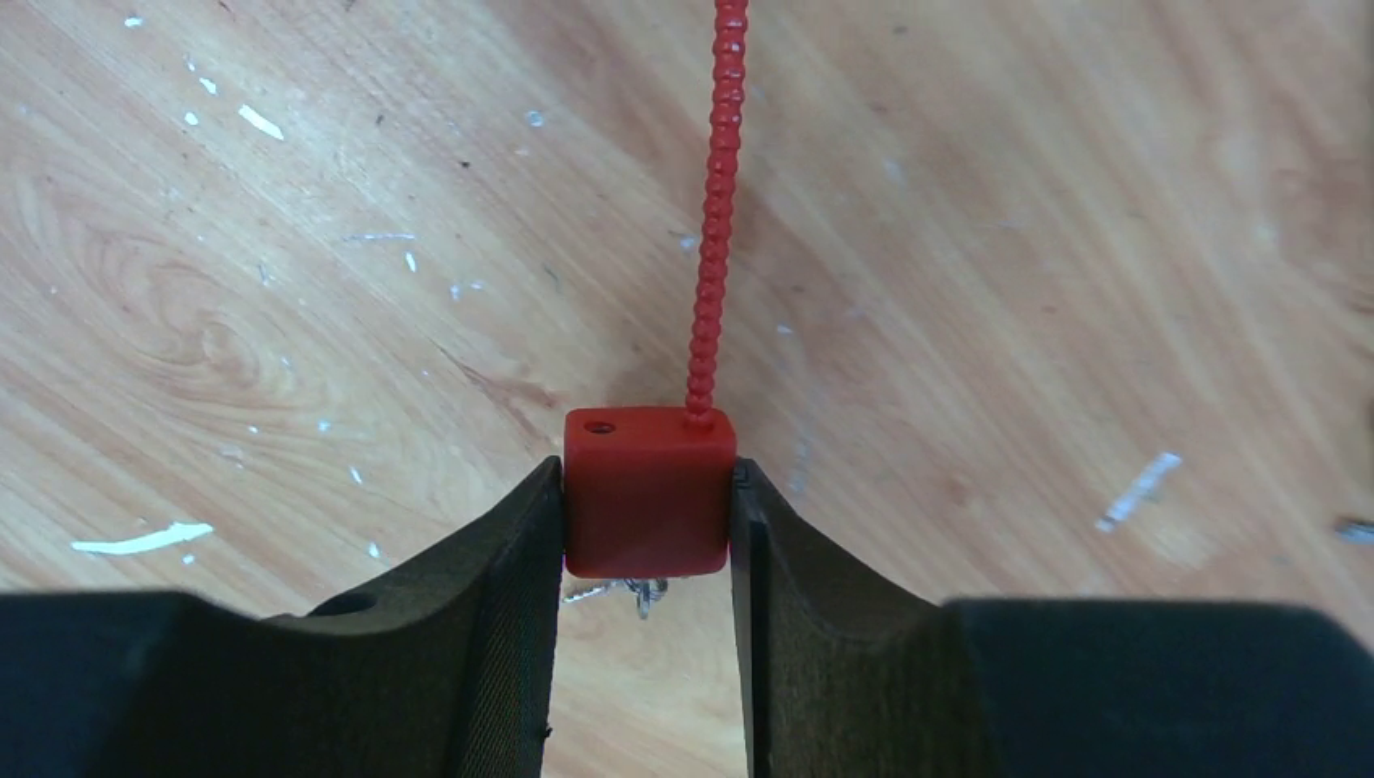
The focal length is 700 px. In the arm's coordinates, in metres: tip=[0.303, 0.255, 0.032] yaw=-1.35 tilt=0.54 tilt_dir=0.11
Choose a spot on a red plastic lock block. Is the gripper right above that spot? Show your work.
Red plastic lock block: pixel (645, 465)
Spot straight below the gripper: (652, 476)
Gap right in the image ~ -0.002 m
Gap up in the image ~ 0.011 m
Image right, in the arm's axes = (cos(yaw), sin(yaw)) = (cos(-1.35), sin(-1.35)) = (0.219, -0.976)
Image up, in the arm's axes = (-sin(yaw), cos(yaw)) = (0.976, 0.219)
Move = gap right * image right + gap up * image up = -0.002 * (0.219, -0.976) + 0.011 * (0.976, 0.219) = (0.010, 0.004) m
Target = tip + move = (0.303, 0.255) + (0.010, 0.004) = (0.313, 0.259) m
Distance to move = sqrt(0.010**2 + 0.004**2) = 0.011 m
Lined up (within 0.02 m)? 0.011 < 0.02, so yes
